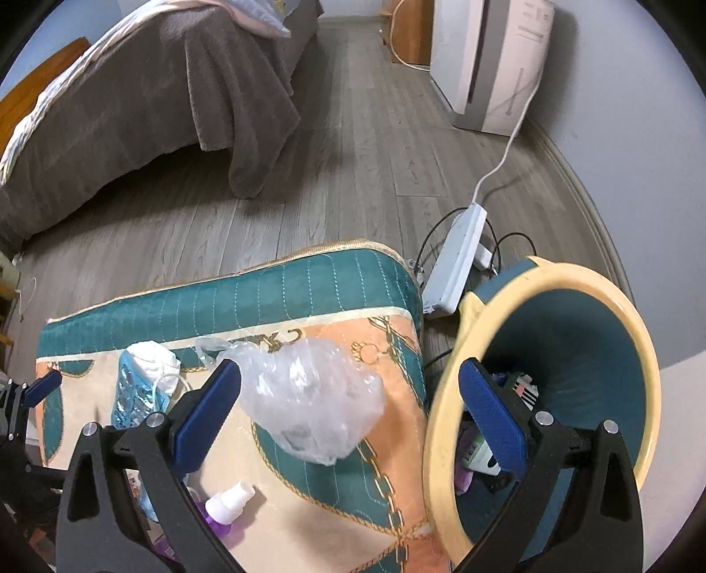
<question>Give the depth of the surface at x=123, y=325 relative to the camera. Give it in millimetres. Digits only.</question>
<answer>189</answer>
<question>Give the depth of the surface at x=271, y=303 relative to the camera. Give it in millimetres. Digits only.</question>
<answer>188</answer>
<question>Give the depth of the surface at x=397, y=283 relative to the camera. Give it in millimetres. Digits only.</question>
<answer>214</answer>
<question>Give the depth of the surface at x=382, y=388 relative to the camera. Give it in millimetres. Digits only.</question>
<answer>131</answer>
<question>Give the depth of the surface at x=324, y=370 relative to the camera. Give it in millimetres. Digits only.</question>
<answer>115</answer>
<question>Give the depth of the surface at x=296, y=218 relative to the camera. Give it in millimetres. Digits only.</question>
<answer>536</answer>
